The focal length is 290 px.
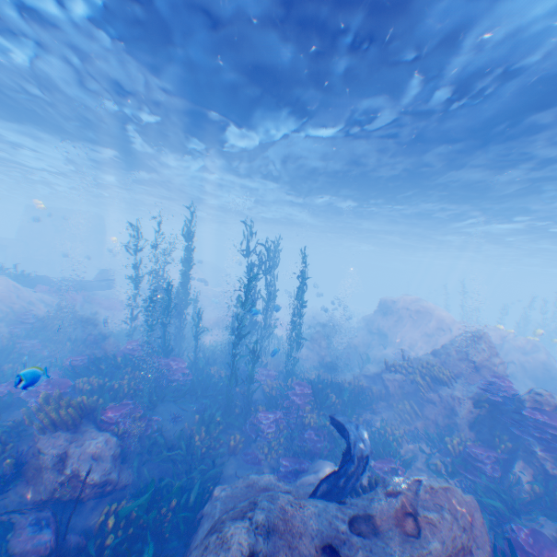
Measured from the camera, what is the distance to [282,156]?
1715 cm

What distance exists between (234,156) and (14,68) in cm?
1003

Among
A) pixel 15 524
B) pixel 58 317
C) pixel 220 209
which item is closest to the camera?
pixel 15 524

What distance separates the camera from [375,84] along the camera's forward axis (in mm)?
9911

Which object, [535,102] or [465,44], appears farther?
[535,102]

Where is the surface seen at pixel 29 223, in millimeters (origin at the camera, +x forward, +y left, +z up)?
(39604, 32931, 7278)

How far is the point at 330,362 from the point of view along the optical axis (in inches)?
740

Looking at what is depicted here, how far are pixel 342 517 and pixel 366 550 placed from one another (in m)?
0.60

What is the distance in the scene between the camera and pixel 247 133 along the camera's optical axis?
14.9 meters

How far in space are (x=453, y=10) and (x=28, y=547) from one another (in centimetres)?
1404

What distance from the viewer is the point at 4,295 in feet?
55.1

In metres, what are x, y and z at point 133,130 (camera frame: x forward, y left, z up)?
(16.39, 7.97, 8.13)

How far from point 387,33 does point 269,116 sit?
6.05 m

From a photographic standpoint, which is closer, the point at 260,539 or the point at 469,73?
the point at 260,539

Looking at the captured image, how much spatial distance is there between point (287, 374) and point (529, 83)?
46.3ft

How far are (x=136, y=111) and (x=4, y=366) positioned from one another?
41.8 ft

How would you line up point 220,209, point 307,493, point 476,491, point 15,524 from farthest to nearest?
point 220,209 → point 476,491 → point 307,493 → point 15,524

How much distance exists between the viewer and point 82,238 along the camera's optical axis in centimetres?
4133

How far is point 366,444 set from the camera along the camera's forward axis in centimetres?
695

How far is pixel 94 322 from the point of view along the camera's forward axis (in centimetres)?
2049

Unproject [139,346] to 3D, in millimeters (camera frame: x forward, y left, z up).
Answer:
(13592, 6356, -3129)

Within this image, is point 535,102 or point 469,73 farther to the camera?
point 535,102

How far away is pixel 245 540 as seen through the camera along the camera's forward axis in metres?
4.46
